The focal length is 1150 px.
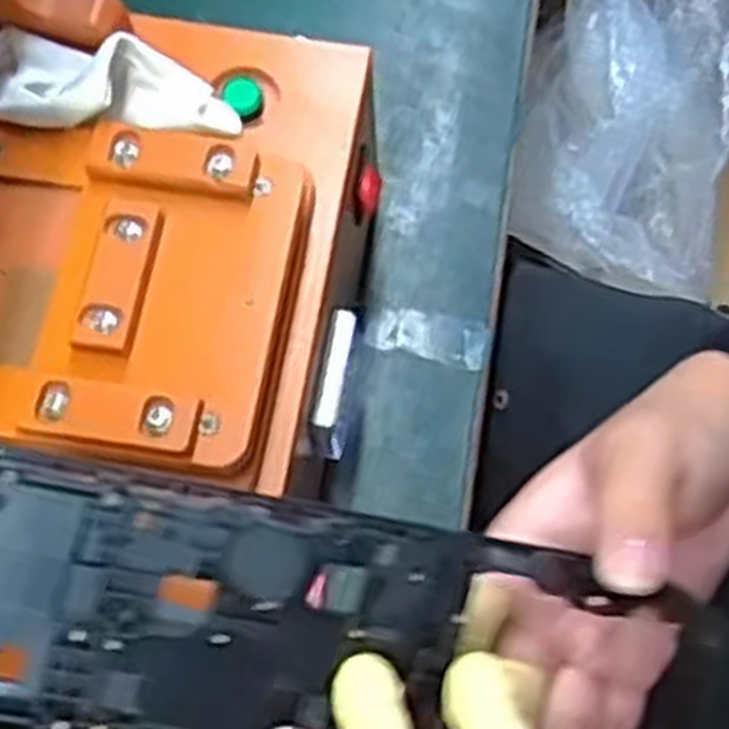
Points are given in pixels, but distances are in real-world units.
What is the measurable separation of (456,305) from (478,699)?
30.1 cm

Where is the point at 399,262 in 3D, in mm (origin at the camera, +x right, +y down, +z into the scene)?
(18, -52, 582)

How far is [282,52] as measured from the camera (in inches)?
19.00

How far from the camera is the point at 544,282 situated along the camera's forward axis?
0.639m

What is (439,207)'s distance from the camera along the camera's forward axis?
59.1cm

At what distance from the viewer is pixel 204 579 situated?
1.046 ft

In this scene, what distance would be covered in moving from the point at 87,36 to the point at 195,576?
250 mm

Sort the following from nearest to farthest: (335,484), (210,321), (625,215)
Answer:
(210,321) < (335,484) < (625,215)

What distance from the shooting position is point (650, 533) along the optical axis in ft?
1.046

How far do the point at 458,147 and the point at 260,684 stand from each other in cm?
34.8

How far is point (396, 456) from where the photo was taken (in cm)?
54.6

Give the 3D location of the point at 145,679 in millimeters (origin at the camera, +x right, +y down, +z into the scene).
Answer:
(-59, 85, 323)

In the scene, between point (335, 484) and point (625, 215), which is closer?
point (335, 484)

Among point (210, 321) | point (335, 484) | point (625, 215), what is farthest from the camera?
point (625, 215)

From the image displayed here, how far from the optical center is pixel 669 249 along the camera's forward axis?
1075 millimetres

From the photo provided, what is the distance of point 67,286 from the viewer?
0.407 meters

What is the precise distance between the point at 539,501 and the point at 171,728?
133 mm

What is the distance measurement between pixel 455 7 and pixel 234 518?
40.7 centimetres

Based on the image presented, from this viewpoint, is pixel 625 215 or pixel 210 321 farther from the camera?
pixel 625 215

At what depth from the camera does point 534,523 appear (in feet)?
1.220

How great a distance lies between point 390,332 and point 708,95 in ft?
2.022

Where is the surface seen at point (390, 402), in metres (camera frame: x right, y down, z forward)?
(0.013, 0.018, 0.556)
